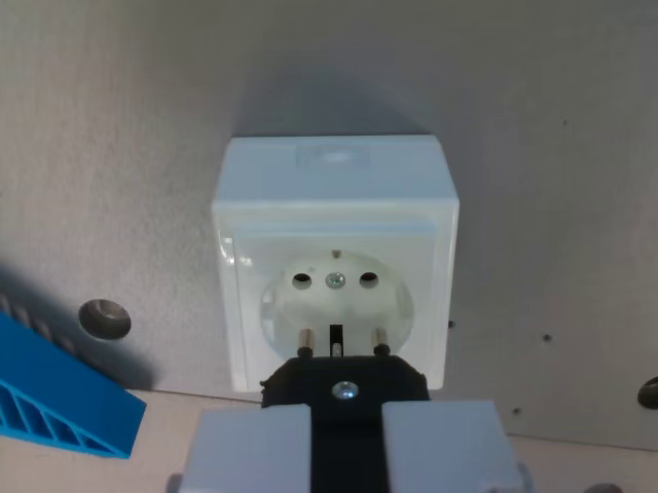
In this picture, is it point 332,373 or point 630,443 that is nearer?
point 332,373

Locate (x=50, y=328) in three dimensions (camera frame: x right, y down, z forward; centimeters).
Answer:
(-10.2, 2.7, 23.1)

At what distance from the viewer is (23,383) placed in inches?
7.95

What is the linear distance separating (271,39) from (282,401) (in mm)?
110

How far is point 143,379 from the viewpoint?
24.1 centimetres

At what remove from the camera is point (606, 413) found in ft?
0.811

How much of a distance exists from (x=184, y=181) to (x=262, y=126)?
3.2cm

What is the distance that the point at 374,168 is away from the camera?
17.1 cm

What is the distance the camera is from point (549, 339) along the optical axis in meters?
0.230

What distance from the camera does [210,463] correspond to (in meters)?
0.097

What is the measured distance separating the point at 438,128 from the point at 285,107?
0.047m

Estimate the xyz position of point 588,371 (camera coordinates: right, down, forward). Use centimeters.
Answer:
(9.7, 4.4, 23.7)

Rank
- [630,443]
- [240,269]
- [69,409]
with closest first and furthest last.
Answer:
[240,269], [69,409], [630,443]

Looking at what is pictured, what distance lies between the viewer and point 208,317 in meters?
0.227

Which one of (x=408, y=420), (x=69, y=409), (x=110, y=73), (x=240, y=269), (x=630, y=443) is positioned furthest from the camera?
(x=630, y=443)

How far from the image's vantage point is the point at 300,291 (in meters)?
0.182

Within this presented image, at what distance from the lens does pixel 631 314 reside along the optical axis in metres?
0.225

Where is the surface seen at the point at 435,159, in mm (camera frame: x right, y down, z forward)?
(30, -27, 176)

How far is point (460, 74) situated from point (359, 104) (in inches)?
1.19

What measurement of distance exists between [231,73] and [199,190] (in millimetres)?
40

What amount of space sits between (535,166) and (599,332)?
7.2cm

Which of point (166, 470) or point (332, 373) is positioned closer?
point (332, 373)
